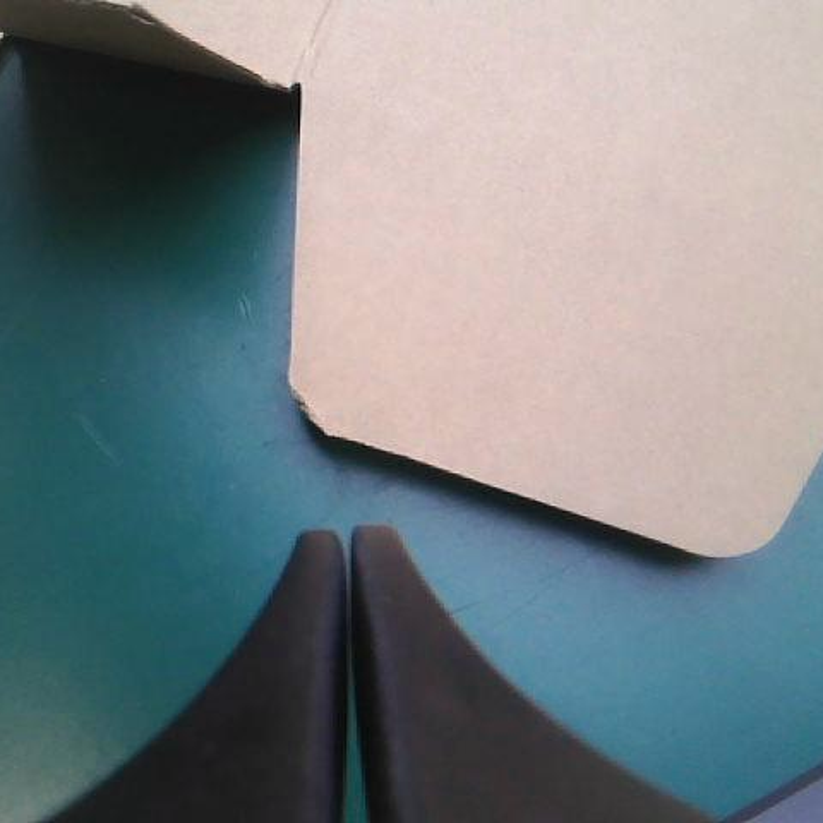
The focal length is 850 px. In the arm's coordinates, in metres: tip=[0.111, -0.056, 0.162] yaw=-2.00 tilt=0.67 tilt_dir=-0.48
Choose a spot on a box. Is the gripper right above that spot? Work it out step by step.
Box: pixel (566, 258)
Where the gripper would land: (330, 614)
Gap right in the picture ~ 0.068 m
Gap up in the picture ~ 0.094 m
Picture right, in the arm's axes = (cos(yaw), sin(yaw)) = (cos(-2.00), sin(-2.00)) = (-0.416, -0.909)
Picture up, in the arm's axes = (-sin(yaw), cos(yaw)) = (0.909, -0.416)
Move = gap right * picture right + gap up * picture up = 0.068 * (-0.416, -0.909) + 0.094 * (0.909, -0.416) = (0.057, -0.101) m
Goal = tip + move = (0.111, -0.056) + (0.057, -0.101) = (0.168, -0.157) m
Length of the move = sqrt(0.057**2 + (-0.101)**2) = 0.116 m
Lined up (within 0.02 m)? 0.116 >= 0.02, so no
